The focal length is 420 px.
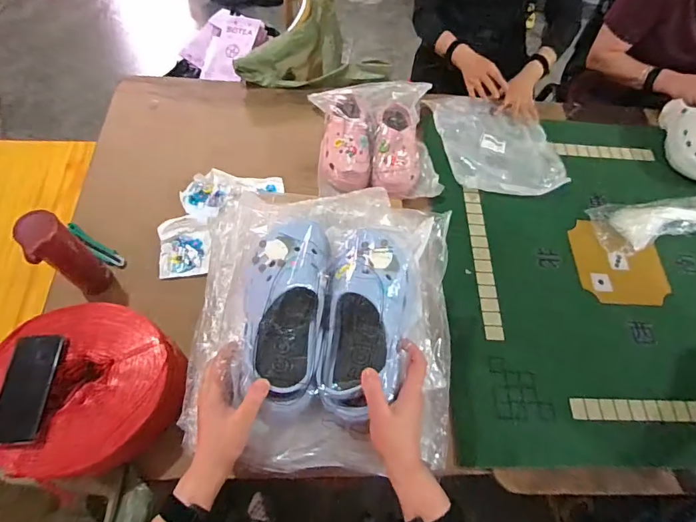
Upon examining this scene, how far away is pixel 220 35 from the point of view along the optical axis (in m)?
1.35

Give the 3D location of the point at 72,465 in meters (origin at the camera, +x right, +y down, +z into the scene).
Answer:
(-0.407, 0.304, 0.621)

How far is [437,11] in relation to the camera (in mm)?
1268

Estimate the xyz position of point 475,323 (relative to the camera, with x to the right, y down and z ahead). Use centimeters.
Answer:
(26.9, 13.1, 87.8)

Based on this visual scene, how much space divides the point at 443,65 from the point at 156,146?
0.85 m

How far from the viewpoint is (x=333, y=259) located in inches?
22.09

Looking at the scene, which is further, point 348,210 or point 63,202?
point 63,202

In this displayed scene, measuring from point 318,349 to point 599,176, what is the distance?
3.645 ft

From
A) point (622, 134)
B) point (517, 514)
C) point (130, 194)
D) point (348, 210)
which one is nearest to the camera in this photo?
point (348, 210)

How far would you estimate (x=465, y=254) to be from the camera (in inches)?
38.01

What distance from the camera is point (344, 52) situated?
2214 mm

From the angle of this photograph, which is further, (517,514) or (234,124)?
(517,514)

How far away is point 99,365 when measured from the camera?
681mm

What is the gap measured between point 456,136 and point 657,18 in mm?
785

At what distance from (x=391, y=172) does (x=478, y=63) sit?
0.44m

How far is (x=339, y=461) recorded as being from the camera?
52.8 centimetres

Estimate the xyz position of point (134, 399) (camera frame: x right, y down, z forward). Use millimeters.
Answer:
(-336, 218, 659)

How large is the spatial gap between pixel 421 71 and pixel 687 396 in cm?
114.2

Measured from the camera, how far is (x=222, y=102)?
1.16 m

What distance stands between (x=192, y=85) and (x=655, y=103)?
53.75 inches

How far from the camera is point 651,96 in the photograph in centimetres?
126.7

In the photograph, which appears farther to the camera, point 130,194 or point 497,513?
point 497,513

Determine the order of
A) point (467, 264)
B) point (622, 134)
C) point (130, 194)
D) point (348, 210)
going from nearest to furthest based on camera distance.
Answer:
1. point (348, 210)
2. point (467, 264)
3. point (130, 194)
4. point (622, 134)
